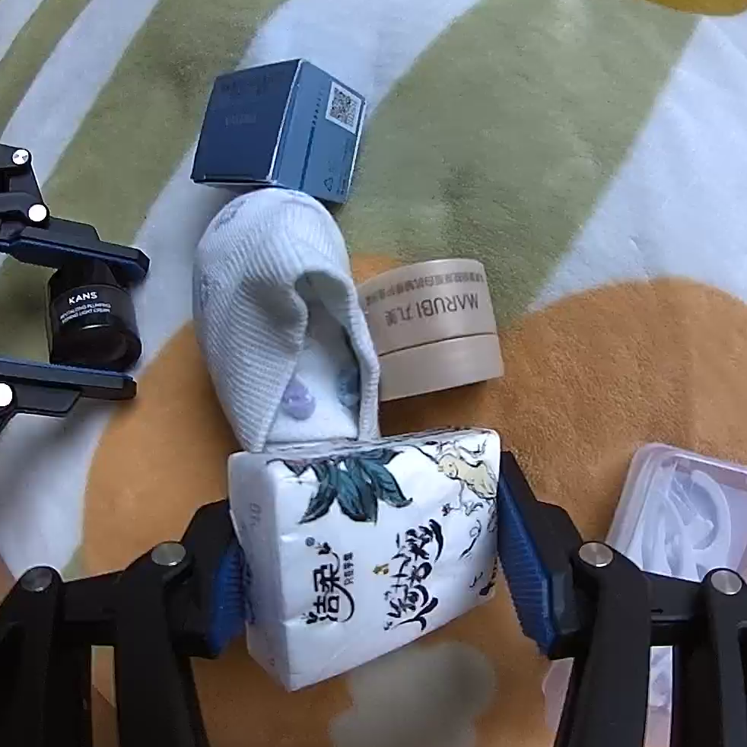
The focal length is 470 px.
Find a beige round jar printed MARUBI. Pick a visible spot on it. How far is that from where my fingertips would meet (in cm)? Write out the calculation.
Where the fingertips would meet: at (380, 473), depth ≈ 12.9 cm
Beige round jar printed MARUBI: at (439, 329), depth ≈ 11.5 cm
Forward = object depth - fingertip depth = 11.5 - 12.9 = -1.4 cm
Right of the fingertips ≈ 1.4 cm
Down from the fingertips ≈ -4.0 cm
Straight-line distance = √(forward² + right² + down²) = √((-1.4)² + 1.4² + (-4.0)²) = 4.5 cm
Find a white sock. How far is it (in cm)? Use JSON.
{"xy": [279, 314], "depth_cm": 10.0}
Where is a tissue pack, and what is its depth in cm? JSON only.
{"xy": [370, 550], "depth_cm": 8.4}
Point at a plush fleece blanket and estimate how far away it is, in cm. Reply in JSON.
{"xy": [644, 192], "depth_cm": 12.3}
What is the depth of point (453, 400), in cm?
12.8
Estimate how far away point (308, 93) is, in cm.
11.8
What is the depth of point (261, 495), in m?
0.080
